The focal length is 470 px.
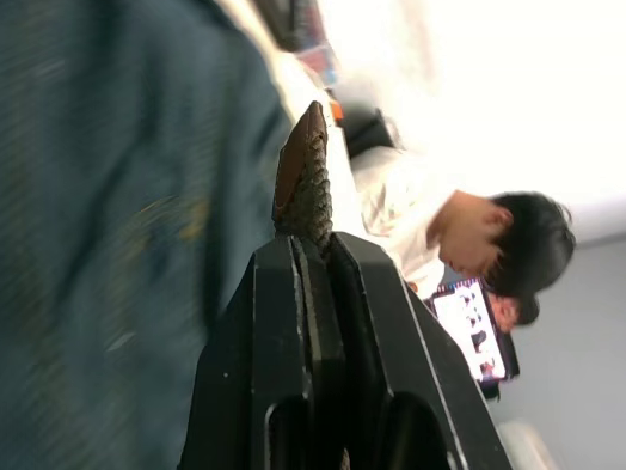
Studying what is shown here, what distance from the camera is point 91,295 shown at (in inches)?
5.87

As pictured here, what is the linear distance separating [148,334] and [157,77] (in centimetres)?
9.9

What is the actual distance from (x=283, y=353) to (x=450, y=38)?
3.056ft

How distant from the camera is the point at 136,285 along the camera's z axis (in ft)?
0.550

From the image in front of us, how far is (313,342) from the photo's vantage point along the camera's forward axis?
0.211 feet

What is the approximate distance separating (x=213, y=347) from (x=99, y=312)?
10.5 centimetres

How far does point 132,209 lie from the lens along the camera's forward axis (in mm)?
170

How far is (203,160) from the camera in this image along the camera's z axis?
210mm

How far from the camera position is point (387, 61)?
2.928 feet

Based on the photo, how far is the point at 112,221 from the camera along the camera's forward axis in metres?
0.161

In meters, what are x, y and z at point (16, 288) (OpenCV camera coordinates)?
(-0.082, 0.015, 0.126)

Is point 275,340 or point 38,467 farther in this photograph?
point 38,467

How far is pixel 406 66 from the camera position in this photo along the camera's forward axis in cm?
91.1

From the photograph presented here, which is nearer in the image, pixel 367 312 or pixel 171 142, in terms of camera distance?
pixel 367 312

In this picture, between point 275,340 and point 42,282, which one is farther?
point 42,282

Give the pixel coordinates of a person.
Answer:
[473, 237]

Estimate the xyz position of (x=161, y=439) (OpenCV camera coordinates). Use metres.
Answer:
(-0.054, 0.073, 0.165)

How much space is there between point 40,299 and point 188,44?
0.119m
